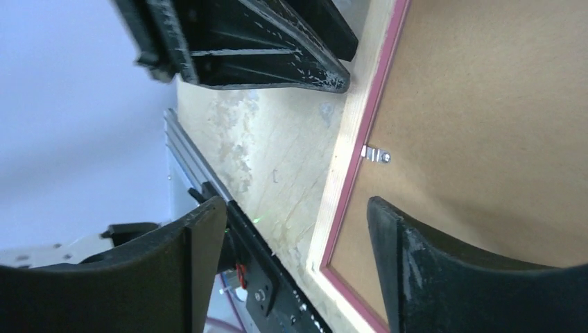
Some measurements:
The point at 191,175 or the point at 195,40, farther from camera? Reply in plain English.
The point at 191,175, by depth.

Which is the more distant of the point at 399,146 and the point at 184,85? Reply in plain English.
The point at 184,85 is further.

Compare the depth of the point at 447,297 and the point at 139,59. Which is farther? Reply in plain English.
The point at 139,59, it's more distant.

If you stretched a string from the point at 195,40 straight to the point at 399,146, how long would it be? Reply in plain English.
It comes to 119 mm.

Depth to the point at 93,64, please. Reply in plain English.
The point at 93,64 sits about 444 mm away.

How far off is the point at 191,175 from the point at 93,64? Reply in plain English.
That's roughly 216 mm.

